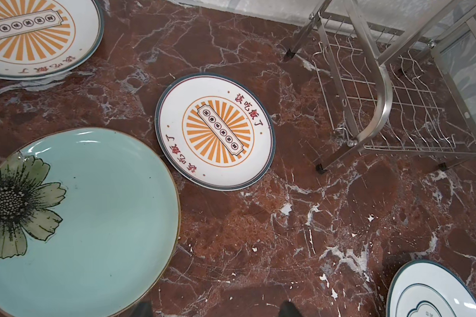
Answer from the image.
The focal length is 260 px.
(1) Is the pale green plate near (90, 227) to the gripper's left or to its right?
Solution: left
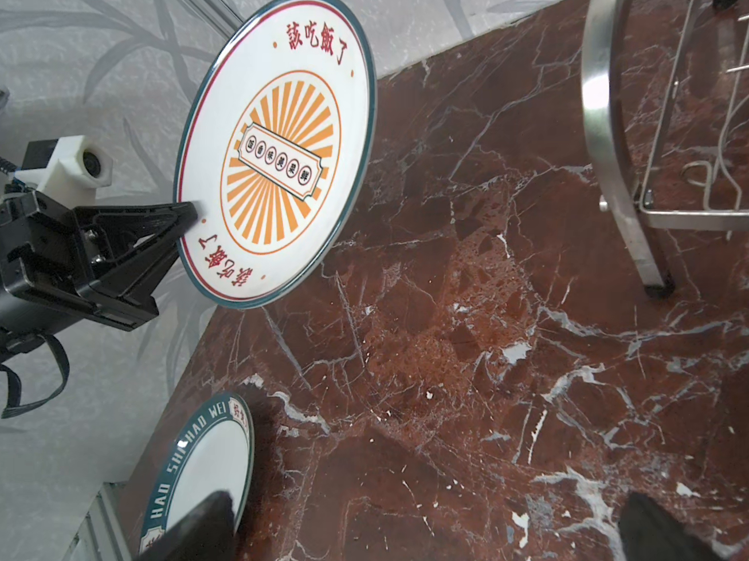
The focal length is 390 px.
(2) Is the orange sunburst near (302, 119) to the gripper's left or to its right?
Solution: left
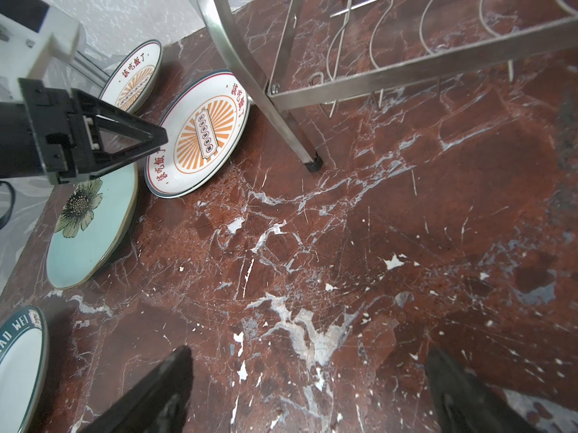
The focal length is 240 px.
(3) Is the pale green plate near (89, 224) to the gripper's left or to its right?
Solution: left
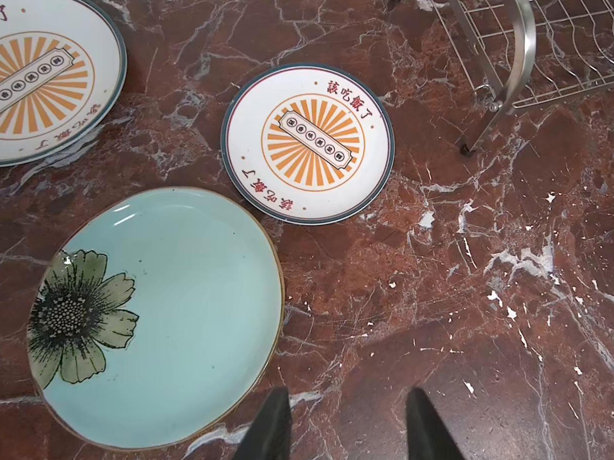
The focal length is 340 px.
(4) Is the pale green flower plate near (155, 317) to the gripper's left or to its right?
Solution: left
